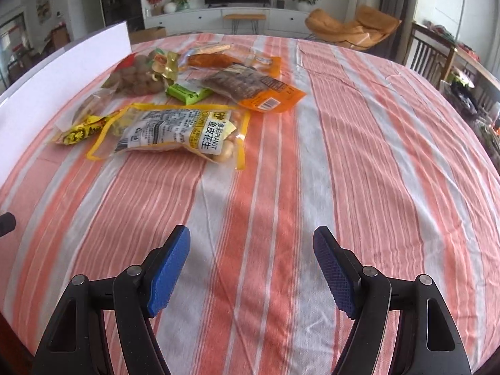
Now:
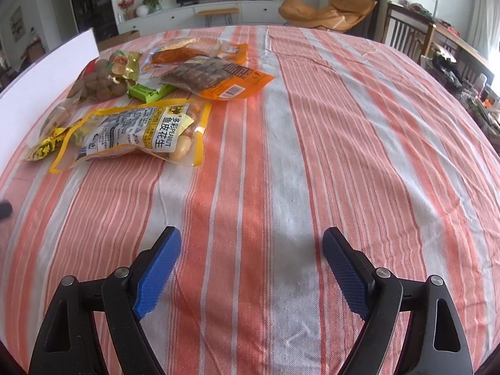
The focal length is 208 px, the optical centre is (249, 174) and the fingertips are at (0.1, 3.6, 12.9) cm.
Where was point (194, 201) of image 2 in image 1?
[236, 200]
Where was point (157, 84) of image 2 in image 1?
[197, 87]
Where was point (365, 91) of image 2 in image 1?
[386, 115]
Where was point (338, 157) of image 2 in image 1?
[360, 174]
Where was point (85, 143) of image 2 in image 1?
[127, 135]
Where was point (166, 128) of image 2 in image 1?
[212, 132]
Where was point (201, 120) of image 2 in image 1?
[241, 127]
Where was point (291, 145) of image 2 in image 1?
[321, 159]
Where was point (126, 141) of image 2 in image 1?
[172, 139]
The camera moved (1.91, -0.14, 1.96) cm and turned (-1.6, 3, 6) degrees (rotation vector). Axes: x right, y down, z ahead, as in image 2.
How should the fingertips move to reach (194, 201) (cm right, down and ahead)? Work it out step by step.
Same point in image 1: (236, 200)
Lens distortion: small
Without the rotation = (236, 200) rotated by (1.6, -3, -6) degrees = (228, 196)
Parallax in x = 228 - 194 = 34 px
Pixels from centre = 228 - 249 = -21 px
Depth = (focal length · move right - pixels from centre · move ahead) / parallax = (208 · 1.91 - (-21) · 1.96) / 34 = (397.28 - (-41.16)) / 34 = 438.44 / 34 = 12.9 cm
Right of the camera ≈ -3.6 cm
Down from the camera ≈ 1.7 cm
From the fingertips = (right, down, depth) - fingertips = (-3.6, 1.7, 12.9) - (0.1, 3.6, 12.9) = (-3.7, -1.9, 0.0) cm
Between the fingers? no
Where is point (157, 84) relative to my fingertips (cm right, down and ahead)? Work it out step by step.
Same point in image 1: (197, 87)
Lens distortion: too large to triangulate
Estimated depth ≈ 21.2 cm
Right of the camera ≈ -10.9 cm
Down from the camera ≈ -10.7 cm
From the fingertips = (right, down, depth) - fingertips = (-10.9, -10.7, 21.2) - (0.1, 3.6, 12.9) = (-11.0, -14.3, 8.3) cm
Between the fingers? no
